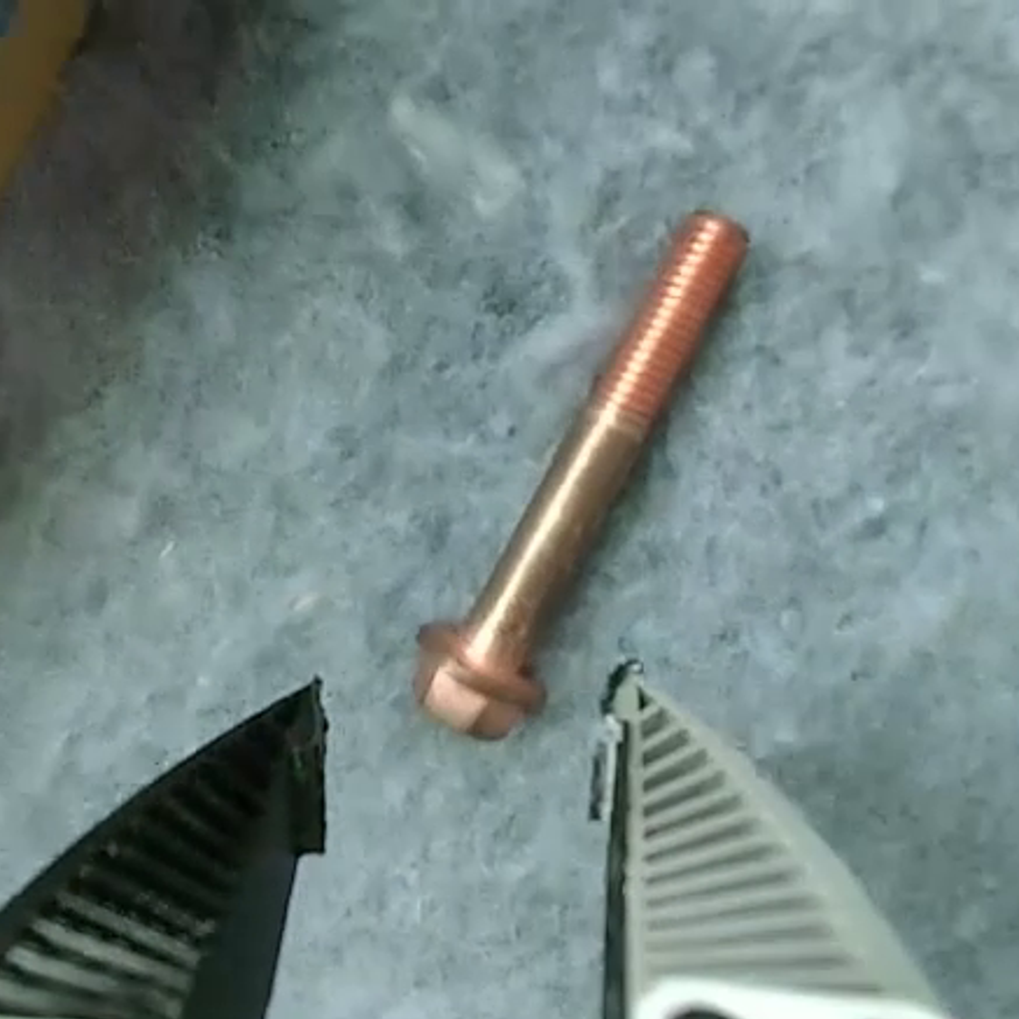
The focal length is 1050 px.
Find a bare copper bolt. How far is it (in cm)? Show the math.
Pixel: (479, 686)
Edge pixels: (455, 726), (681, 224)
Span in pixels = √((681 - 455)² + (726 - 224)²) = 551 px
Physical span ≈ 7.4 cm
Depth = focal length × physical span / span in pixels = 1050 × 7.4 / 551 = 14.1 cm
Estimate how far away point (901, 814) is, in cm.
15.6
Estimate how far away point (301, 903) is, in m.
0.170
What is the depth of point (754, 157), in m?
0.136
